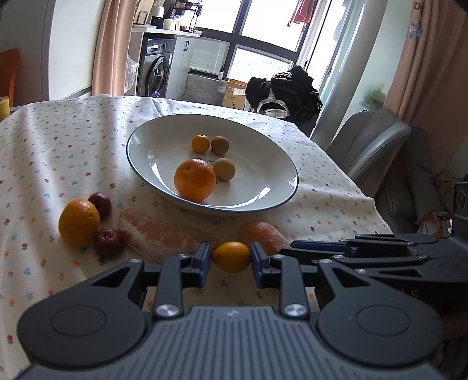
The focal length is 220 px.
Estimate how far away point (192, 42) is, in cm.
206.6
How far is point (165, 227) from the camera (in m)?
0.177
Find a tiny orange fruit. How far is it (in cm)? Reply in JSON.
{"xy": [78, 222], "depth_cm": 13.7}
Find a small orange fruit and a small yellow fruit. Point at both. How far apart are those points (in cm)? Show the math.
Small orange fruit: pixel (194, 177), depth ≈ 20.4 cm
Small yellow fruit: pixel (231, 256), depth ≈ 13.1 cm
Difference across the image ≈ 6.5 cm
Depth difference = 20.4 − 13.1 = 7.3 cm
Distance = √(difference across the image² + depth difference²) = √(6.5² + 7.3²) = 9.8 cm
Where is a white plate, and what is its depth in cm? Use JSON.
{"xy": [263, 182], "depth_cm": 28.0}
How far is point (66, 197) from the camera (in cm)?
18.2
